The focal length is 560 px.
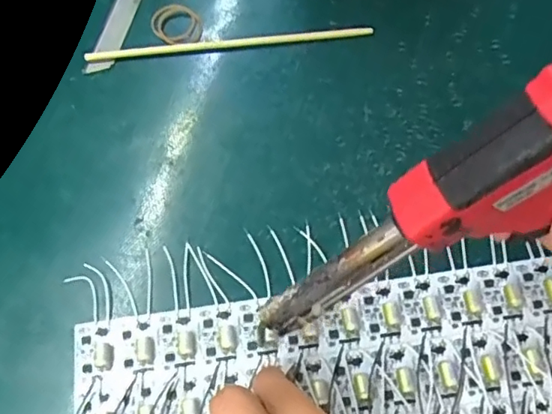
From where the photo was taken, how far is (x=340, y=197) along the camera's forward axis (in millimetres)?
336

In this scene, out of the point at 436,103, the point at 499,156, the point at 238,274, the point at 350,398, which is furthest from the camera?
the point at 436,103

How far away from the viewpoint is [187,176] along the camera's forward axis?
0.34 meters

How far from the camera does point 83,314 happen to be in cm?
31.5

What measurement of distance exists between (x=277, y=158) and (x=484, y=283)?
0.14 m

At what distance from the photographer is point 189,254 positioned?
0.33 metres

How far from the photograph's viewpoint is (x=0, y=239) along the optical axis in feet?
1.08

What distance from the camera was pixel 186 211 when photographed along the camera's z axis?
334mm

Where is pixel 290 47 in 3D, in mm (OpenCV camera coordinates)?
(10, -107, 376)

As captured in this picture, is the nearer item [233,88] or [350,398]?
[350,398]

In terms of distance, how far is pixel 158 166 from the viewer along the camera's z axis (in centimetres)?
34.5

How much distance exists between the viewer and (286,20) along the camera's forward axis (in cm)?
39.2

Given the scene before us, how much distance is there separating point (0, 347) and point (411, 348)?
22.5cm

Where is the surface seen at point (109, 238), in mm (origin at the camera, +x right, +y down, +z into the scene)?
(-98, 18, 330)

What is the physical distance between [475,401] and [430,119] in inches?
6.68

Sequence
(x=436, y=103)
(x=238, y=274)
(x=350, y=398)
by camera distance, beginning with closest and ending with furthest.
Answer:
(x=350, y=398) < (x=238, y=274) < (x=436, y=103)

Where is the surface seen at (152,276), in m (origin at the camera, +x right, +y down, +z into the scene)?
(-0.071, 0.040, 0.322)

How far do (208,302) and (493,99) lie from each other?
218 millimetres

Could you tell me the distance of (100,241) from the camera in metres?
0.33

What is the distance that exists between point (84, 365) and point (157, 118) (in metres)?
0.16

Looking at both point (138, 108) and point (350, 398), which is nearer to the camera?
point (350, 398)

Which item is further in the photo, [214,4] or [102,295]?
[214,4]

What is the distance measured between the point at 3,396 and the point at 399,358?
0.700ft
